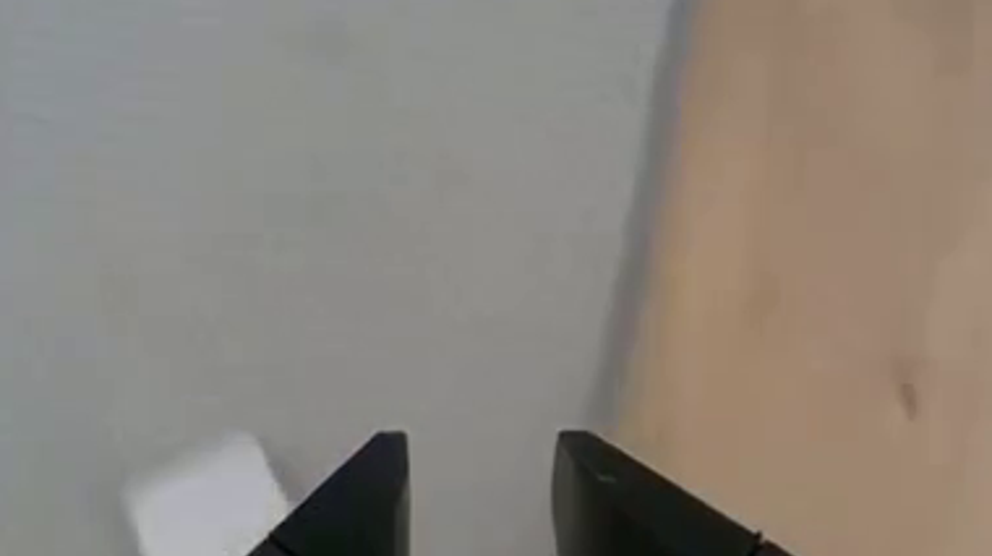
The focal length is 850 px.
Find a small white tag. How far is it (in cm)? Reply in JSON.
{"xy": [207, 507], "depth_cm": 20.8}
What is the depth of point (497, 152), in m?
0.228
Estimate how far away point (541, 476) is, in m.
0.211
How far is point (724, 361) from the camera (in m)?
0.217
